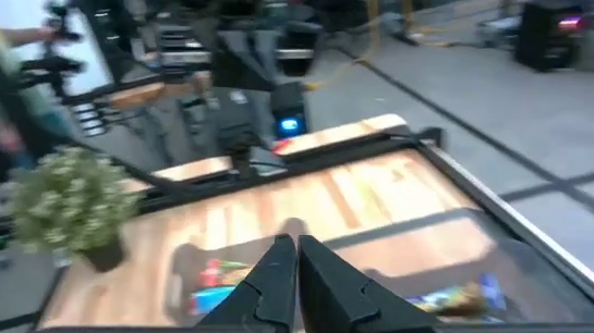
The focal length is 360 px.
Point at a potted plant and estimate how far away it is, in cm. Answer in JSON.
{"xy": [72, 206], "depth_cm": 50.5}
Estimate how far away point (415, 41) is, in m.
4.319
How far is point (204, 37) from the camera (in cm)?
37.0
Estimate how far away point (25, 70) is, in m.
1.503
